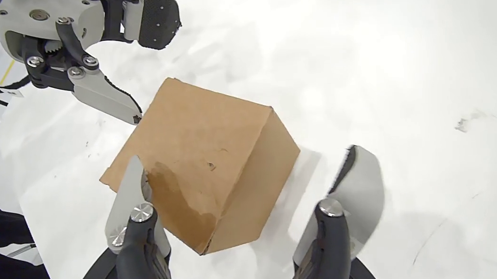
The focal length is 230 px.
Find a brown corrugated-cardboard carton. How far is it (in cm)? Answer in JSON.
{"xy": [218, 158], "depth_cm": 11.4}
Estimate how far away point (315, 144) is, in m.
0.182
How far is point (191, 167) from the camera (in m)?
0.118
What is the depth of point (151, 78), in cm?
29.2
